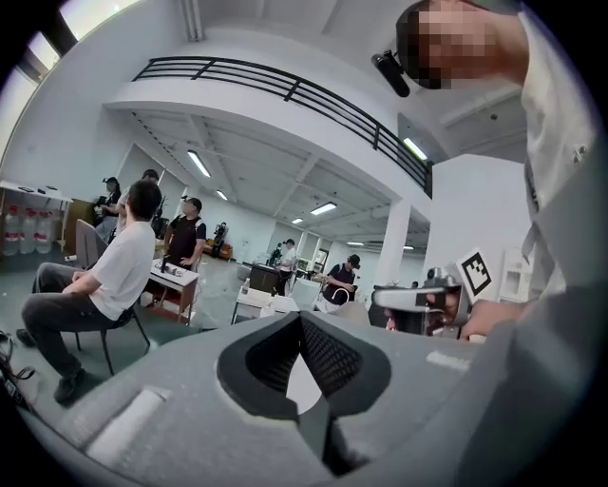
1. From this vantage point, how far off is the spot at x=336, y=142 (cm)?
160.8 centimeters
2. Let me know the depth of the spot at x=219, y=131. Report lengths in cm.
191.9 centimeters
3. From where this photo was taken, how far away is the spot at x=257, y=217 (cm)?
519.0 centimeters
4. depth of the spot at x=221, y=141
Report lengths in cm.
219.1 centimeters
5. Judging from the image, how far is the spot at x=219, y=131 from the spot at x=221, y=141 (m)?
0.291 meters
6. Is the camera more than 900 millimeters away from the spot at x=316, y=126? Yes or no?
yes
